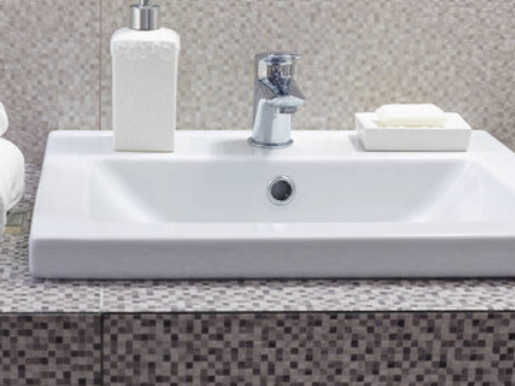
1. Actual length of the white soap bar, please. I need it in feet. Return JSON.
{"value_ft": 0.3}
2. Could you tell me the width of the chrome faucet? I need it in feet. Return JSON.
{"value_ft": 0.2}
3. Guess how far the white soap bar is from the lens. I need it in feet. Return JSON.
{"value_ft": 6.4}
